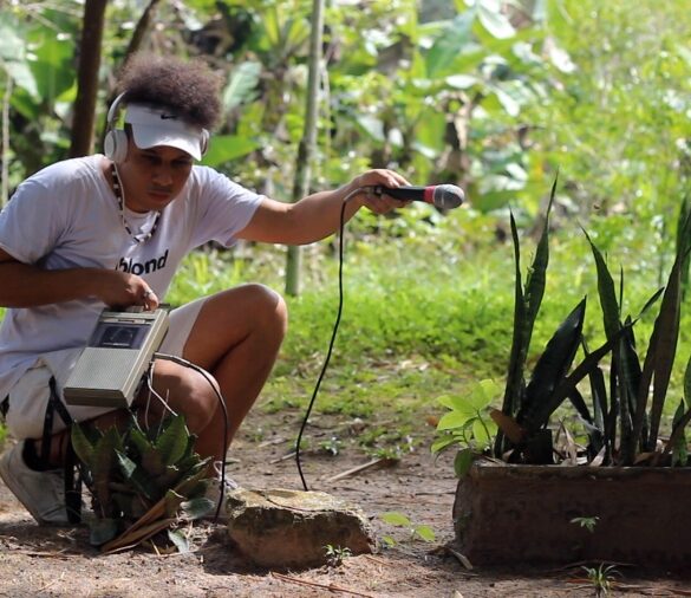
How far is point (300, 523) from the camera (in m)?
5.64
